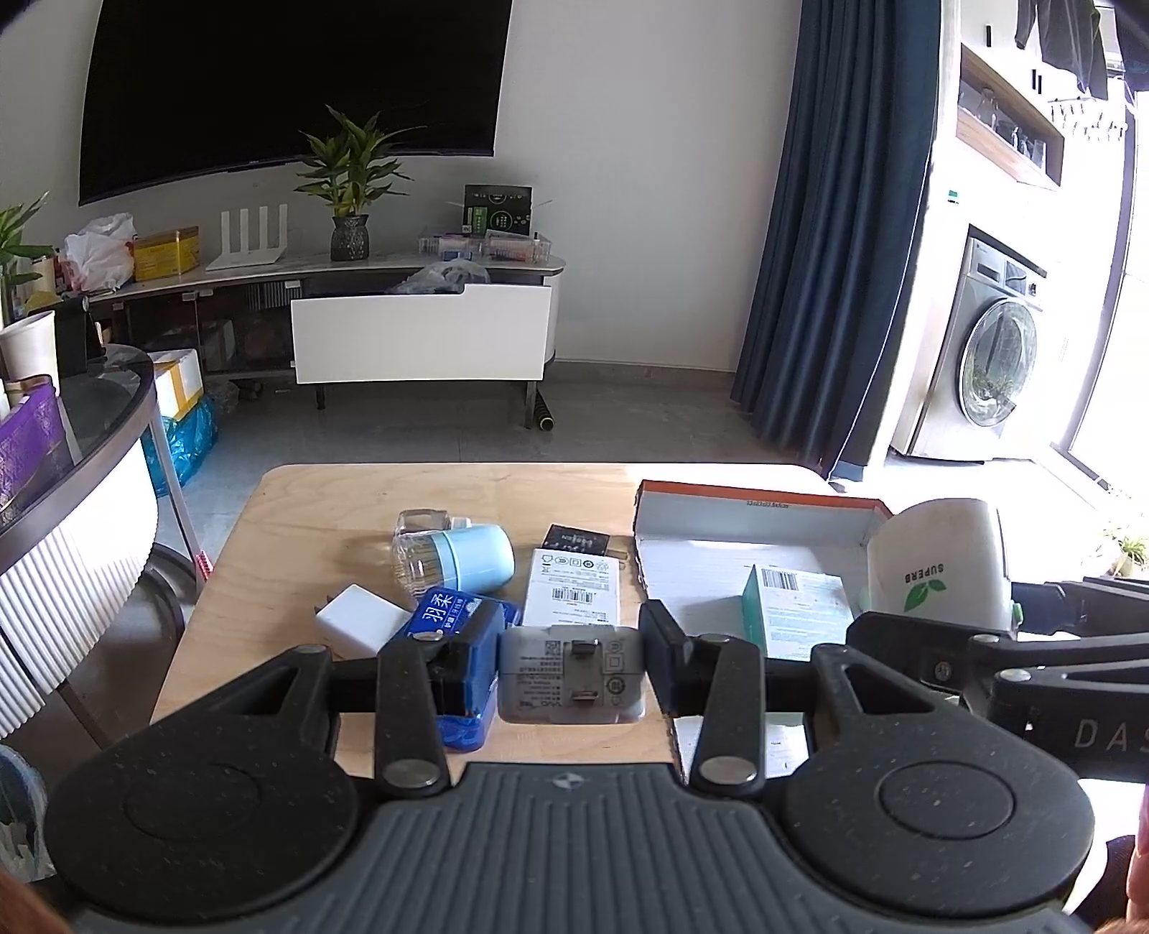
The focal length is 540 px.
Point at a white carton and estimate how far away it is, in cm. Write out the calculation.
Position in the image: (568, 588)
Edges: (527, 587), (619, 587)
Apparent span = 619 − 527 = 92 px
Actual span ≈ 5.8 cm
Distance from the camera = focal length × actual span ÷ apparent span = 540 × 5.8 ÷ 92 = 34.0 cm
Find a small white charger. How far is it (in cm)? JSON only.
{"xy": [357, 623], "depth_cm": 28.6}
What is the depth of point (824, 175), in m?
1.15
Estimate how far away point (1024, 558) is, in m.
1.20
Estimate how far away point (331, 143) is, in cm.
101.6
